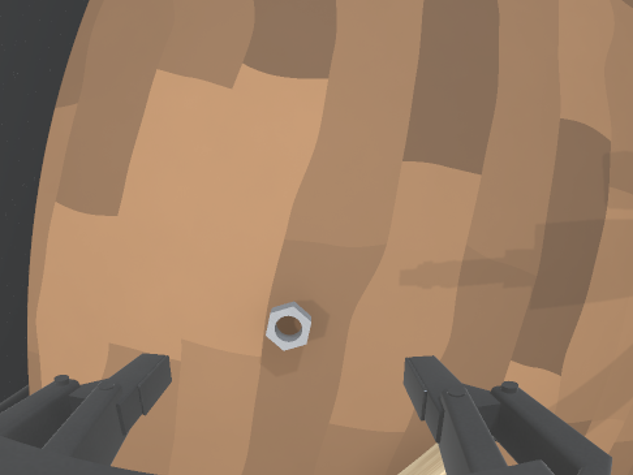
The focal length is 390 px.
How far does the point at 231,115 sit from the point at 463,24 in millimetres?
174

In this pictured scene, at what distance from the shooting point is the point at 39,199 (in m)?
0.239

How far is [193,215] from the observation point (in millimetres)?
243

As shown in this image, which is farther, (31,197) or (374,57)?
(31,197)

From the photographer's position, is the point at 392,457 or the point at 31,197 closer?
the point at 392,457

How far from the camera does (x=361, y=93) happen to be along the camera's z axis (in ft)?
0.787

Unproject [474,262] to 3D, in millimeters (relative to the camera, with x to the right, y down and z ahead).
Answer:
(106, 17, 250)

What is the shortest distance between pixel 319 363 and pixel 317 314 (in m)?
0.035

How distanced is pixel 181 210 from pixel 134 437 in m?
0.181

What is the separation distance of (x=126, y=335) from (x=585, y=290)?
341 millimetres

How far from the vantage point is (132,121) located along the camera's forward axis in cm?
23.7

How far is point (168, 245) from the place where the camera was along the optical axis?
0.245m

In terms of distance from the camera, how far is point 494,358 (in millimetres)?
256

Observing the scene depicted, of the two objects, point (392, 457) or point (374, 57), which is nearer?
point (374, 57)

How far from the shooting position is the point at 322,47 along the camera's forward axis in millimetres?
237

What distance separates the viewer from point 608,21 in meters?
0.238

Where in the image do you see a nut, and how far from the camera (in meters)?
[288,339], 0.243 meters

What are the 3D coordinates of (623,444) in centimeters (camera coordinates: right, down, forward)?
(30.4, 20.7, 27.0)
